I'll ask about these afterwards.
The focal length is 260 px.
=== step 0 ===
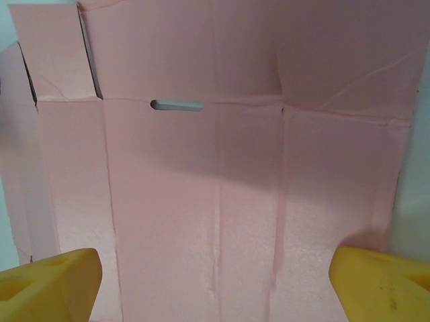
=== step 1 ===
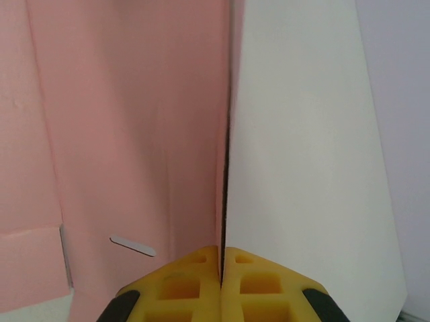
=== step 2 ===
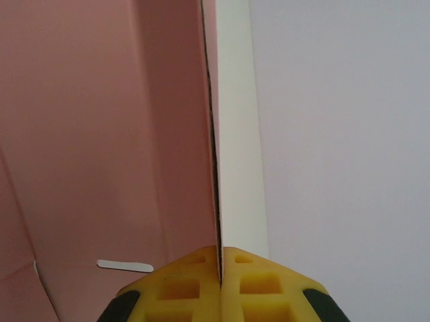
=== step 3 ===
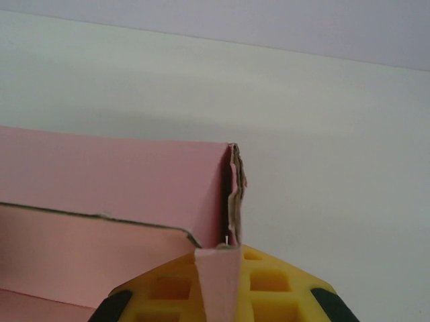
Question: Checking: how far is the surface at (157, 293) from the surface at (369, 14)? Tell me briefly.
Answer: Straight line: 0.498 m.

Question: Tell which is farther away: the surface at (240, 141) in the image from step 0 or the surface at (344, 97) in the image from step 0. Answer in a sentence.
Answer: The surface at (240, 141) in the image from step 0 sits farther back.

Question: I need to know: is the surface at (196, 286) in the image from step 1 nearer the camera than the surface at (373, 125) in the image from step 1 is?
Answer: Yes.

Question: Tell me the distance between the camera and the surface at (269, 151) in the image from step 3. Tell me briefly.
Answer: 0.355 m or so.

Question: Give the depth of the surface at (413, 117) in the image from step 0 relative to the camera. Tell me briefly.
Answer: It's roughly 0.070 m from the lens.

